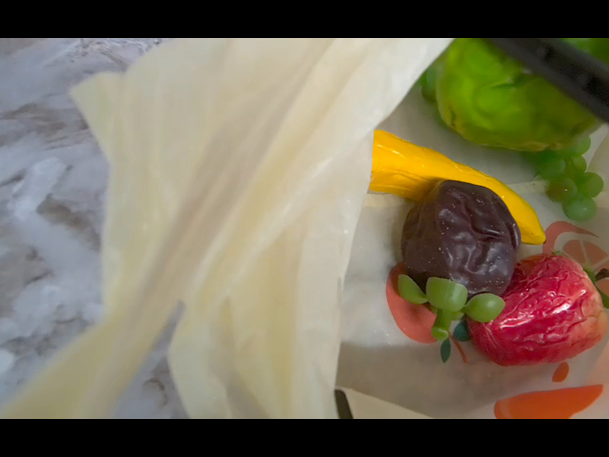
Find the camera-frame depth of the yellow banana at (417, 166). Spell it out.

seventeen centimetres

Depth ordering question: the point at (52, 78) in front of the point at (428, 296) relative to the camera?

no

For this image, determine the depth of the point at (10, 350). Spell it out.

thirteen centimetres

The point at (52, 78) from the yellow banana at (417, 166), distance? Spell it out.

nineteen centimetres

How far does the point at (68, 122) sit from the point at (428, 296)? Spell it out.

nineteen centimetres

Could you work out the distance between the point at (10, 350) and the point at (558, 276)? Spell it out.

twenty-two centimetres

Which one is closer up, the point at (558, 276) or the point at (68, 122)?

the point at (558, 276)

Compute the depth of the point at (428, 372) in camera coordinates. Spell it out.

fifteen centimetres

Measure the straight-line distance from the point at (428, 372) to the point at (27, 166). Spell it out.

twenty centimetres

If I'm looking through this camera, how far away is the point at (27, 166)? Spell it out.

sixteen centimetres

